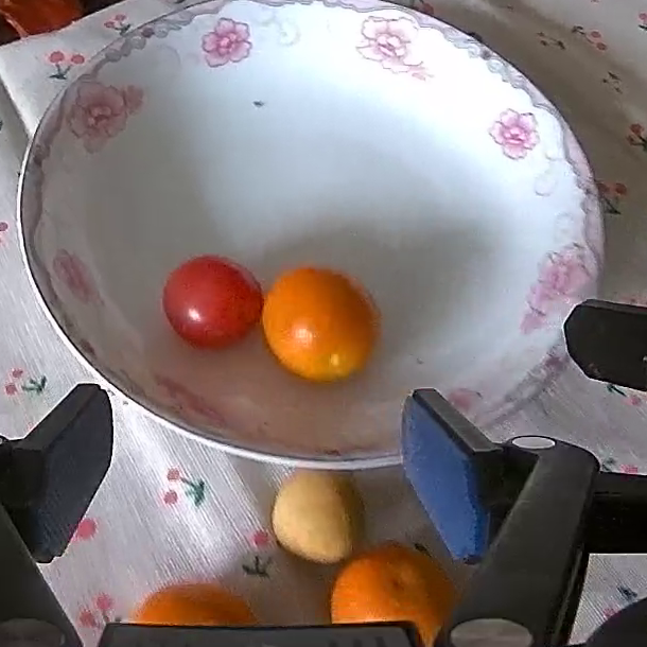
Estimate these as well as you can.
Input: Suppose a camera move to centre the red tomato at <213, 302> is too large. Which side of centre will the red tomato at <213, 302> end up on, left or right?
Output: right
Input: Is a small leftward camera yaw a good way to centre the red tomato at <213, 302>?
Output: yes
